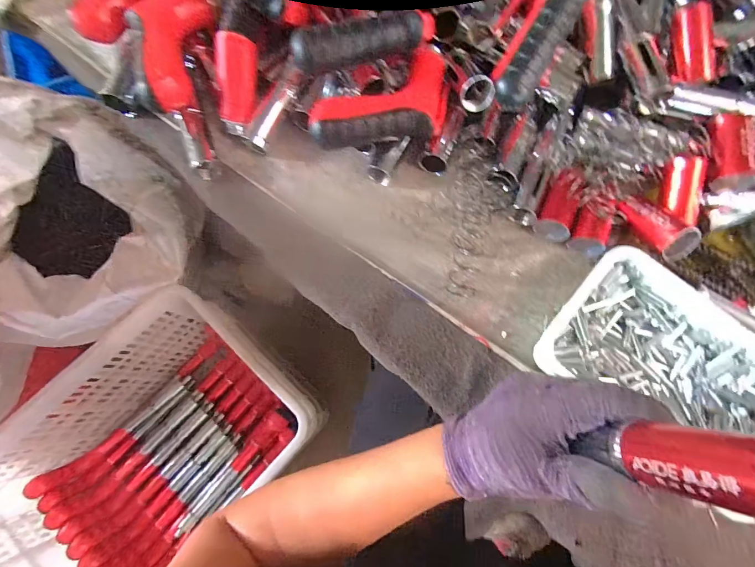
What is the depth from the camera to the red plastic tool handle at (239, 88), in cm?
33.1
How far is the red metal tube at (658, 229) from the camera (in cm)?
30.3
